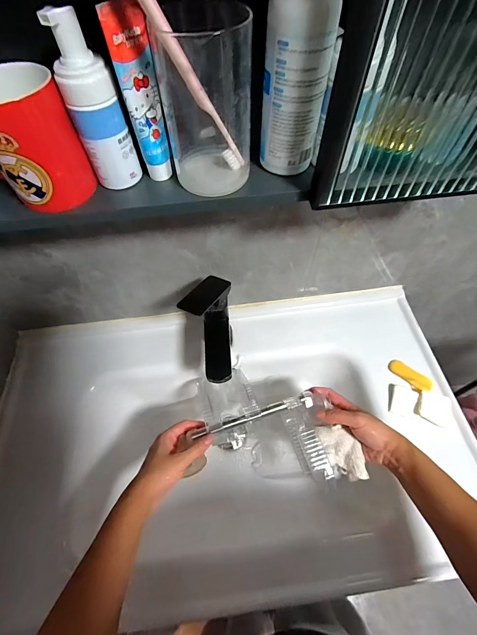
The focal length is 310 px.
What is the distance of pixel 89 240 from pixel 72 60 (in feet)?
0.79

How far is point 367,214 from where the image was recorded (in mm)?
472

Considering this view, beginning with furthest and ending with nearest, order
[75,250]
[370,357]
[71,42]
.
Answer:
1. [370,357]
2. [75,250]
3. [71,42]

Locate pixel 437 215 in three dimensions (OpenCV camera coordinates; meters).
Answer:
(0.324, -0.167, 0.499)

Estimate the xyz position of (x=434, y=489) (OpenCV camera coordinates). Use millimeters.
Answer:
(237, 208, 376)

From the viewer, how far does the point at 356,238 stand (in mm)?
517

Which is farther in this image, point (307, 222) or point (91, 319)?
point (91, 319)

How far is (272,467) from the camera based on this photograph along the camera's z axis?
2.016 feet

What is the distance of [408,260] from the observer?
59.6 cm

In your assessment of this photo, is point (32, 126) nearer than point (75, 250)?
Yes

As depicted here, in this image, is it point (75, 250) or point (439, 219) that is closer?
point (75, 250)

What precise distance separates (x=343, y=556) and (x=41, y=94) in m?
0.74

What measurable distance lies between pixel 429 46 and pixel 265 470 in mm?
656

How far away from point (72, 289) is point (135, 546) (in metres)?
0.40

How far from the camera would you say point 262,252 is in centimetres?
51.6

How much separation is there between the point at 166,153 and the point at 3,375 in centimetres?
52.0

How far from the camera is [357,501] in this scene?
1.771 ft

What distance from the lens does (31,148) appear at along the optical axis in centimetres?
25.1

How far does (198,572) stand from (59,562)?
0.22 m

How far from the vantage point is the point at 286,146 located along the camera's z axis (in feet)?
0.99

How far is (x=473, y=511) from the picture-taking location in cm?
34.4

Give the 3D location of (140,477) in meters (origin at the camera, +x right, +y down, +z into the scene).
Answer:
(-0.132, 0.215, 0.412)

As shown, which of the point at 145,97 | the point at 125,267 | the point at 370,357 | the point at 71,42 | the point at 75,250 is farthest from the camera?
the point at 370,357
